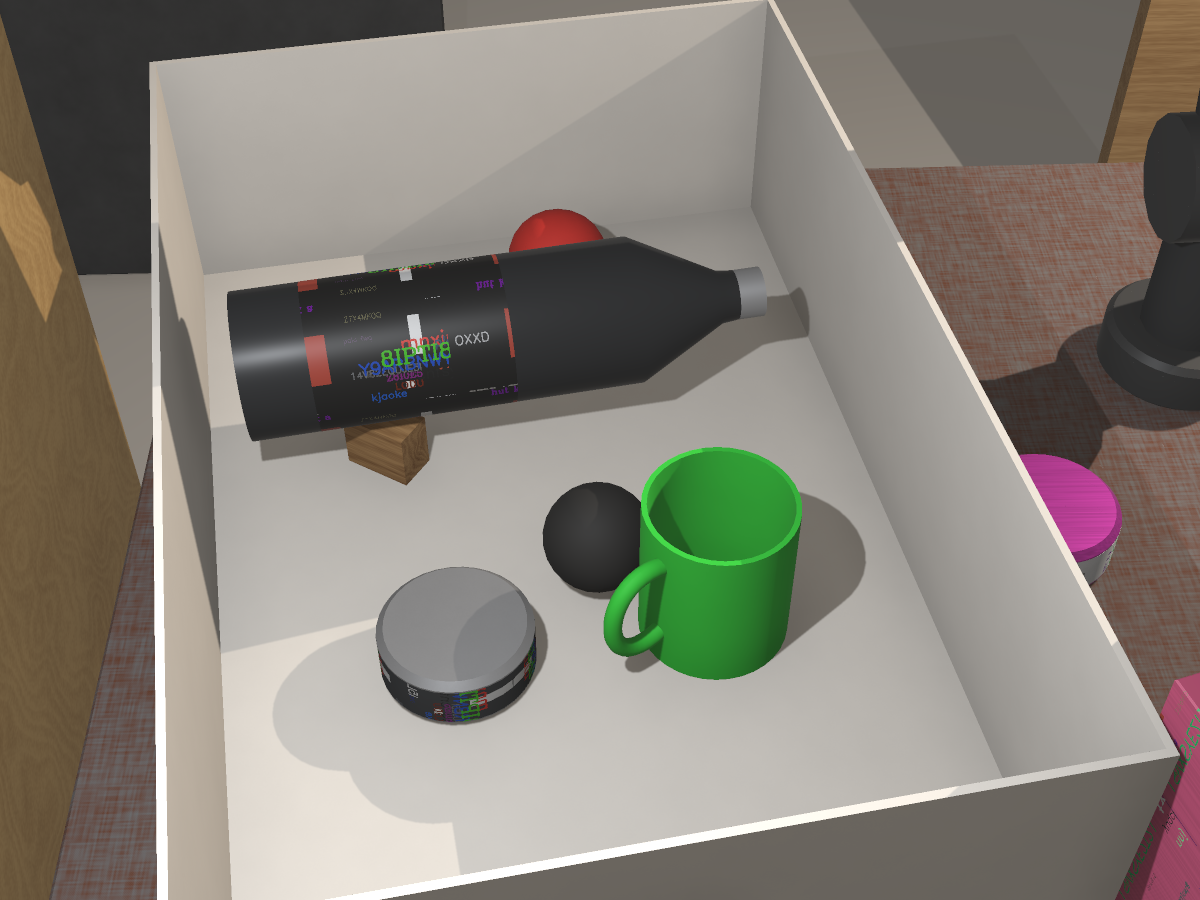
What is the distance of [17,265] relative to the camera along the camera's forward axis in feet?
3.688

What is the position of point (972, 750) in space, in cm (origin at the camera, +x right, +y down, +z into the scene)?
(19.5, 15.7, 84.0)

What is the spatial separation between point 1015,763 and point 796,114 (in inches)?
17.18

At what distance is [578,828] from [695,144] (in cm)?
51.6

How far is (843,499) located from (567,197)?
12.37 inches

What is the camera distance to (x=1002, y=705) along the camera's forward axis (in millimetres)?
814

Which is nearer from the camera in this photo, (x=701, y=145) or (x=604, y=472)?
(x=604, y=472)

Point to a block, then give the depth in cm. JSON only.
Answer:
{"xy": [390, 447], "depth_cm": 95.6}

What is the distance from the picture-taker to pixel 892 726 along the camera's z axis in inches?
33.49

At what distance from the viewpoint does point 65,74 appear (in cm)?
213.9

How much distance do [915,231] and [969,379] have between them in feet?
1.250

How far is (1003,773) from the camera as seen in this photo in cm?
82.6

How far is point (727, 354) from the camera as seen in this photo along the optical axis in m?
1.057

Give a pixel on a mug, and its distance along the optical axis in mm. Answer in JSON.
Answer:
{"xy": [705, 596], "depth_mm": 823}

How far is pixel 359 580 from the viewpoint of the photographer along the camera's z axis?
36.28 inches

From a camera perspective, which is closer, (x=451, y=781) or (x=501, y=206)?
(x=451, y=781)

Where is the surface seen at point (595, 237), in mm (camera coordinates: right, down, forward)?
(-3, -138, 1047)

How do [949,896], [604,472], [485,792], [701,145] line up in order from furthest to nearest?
[701,145], [604,472], [485,792], [949,896]

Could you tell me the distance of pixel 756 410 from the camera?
40.13 inches
